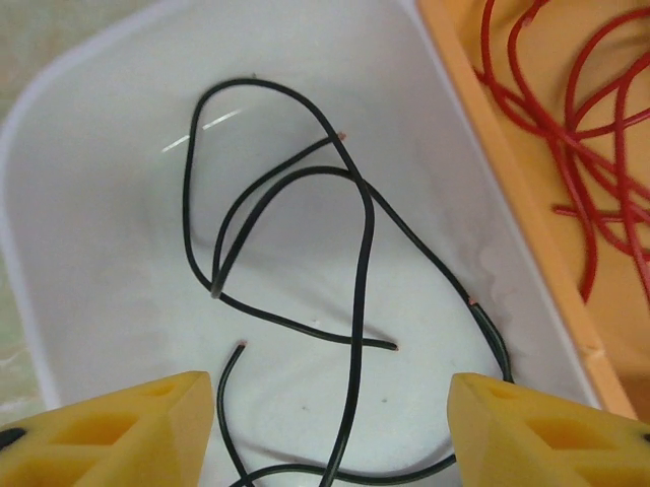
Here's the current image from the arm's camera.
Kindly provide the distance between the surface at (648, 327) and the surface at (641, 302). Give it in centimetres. approximately 1.0 cm
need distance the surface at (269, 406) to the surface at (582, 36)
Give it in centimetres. approximately 21.3 cm
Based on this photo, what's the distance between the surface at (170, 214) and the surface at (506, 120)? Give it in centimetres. approximately 15.9 cm
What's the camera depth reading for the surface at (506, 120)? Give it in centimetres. approximately 16.6 cm
